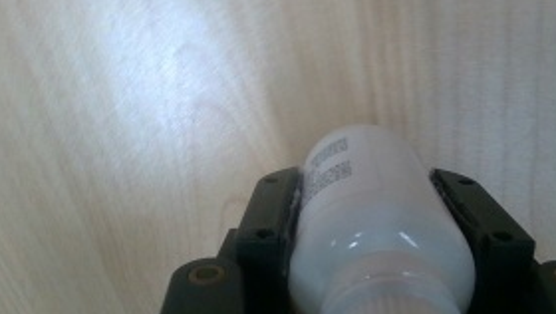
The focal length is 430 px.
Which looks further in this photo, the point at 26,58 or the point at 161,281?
the point at 161,281

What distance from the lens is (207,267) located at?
2.93 inches

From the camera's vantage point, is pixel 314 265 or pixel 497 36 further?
pixel 497 36

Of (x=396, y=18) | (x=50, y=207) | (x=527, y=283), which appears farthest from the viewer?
(x=50, y=207)

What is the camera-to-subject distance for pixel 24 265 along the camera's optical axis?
0.142 meters

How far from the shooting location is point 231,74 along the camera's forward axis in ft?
0.392

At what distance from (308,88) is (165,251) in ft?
0.223

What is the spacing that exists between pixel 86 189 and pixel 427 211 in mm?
102

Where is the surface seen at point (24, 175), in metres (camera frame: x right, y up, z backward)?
(-0.072, -0.006, -0.132)

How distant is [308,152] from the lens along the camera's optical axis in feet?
0.413

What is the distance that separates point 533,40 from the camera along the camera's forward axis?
11.3cm

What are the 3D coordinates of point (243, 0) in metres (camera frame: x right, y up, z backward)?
(-0.008, 0.039, -0.113)

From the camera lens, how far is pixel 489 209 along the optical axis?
0.079 m

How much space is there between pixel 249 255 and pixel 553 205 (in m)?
0.107

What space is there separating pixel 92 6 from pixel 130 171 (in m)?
0.044

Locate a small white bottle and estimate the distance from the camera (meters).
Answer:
(376,247), 0.069 meters

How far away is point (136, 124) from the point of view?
12.5 cm

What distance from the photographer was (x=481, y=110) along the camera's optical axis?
120 millimetres
